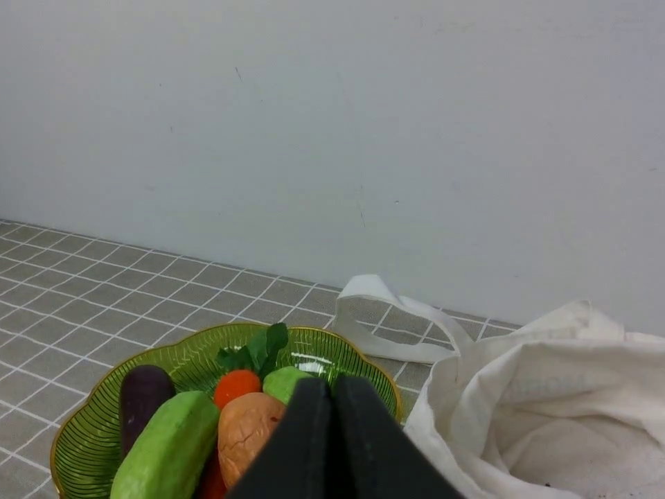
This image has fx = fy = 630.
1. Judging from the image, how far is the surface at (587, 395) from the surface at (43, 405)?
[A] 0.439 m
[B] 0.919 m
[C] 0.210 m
A
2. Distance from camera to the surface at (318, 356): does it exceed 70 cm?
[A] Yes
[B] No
B
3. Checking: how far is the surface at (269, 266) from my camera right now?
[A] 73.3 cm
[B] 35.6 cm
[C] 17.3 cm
A
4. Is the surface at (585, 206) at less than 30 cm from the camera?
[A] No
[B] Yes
A
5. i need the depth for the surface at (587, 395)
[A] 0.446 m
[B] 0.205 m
A
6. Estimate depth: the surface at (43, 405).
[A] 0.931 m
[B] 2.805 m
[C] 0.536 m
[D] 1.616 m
C
